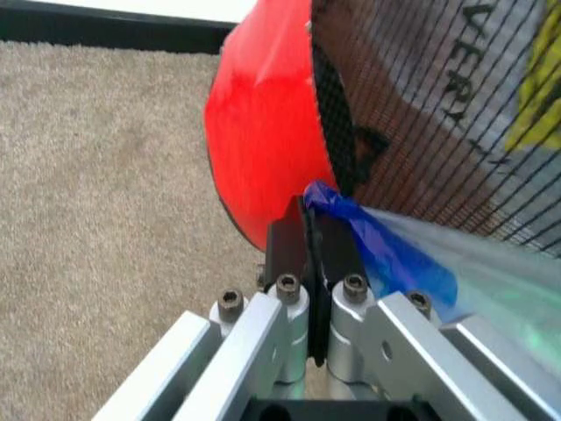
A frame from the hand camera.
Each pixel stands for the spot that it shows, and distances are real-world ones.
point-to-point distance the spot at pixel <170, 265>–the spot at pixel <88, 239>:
102 millimetres
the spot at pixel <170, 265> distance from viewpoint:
385 millimetres
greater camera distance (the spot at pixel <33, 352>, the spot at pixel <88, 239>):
the spot at pixel <88, 239>
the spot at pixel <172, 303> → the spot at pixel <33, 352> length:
144 millimetres
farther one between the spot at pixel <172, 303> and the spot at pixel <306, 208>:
the spot at pixel <172, 303>
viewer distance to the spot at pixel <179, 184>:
422 millimetres
